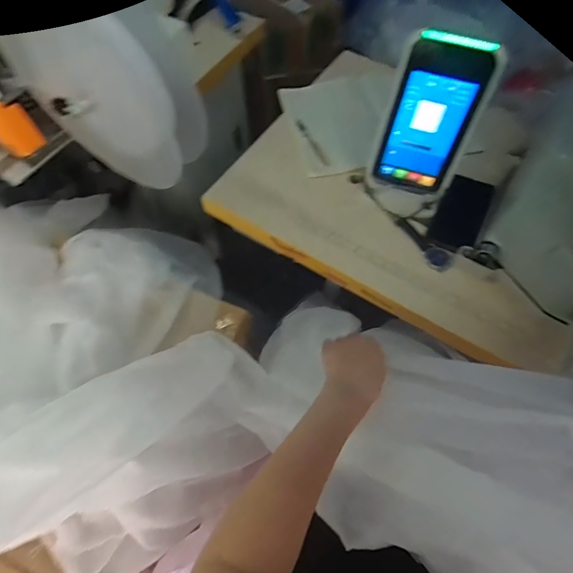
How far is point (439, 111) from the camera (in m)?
0.492
